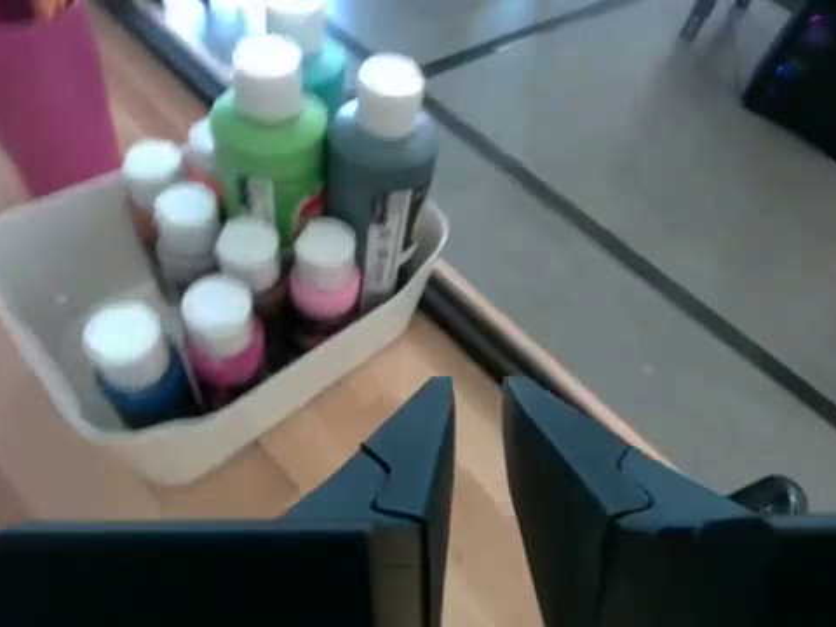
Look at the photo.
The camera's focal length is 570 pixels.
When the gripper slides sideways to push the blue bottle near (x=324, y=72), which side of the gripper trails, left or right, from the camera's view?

right

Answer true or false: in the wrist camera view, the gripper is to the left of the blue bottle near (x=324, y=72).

false

